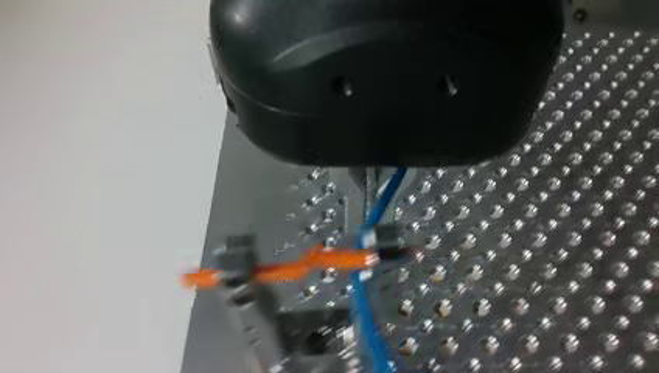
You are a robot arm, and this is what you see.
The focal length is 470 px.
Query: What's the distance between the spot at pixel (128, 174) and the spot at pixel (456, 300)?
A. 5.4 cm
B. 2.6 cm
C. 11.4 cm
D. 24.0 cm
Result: D. 24.0 cm
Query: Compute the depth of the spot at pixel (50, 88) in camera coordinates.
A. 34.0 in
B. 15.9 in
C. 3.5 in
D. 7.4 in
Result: B. 15.9 in
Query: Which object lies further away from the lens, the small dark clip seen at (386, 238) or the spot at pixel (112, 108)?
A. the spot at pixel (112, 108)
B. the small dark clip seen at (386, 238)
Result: A. the spot at pixel (112, 108)
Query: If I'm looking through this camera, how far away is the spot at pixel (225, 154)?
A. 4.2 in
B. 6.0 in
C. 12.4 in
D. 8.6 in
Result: C. 12.4 in
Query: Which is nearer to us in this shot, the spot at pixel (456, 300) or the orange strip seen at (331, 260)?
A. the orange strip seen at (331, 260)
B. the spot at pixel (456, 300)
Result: A. the orange strip seen at (331, 260)
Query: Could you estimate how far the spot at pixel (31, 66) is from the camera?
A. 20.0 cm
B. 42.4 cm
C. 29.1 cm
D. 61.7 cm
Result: B. 42.4 cm
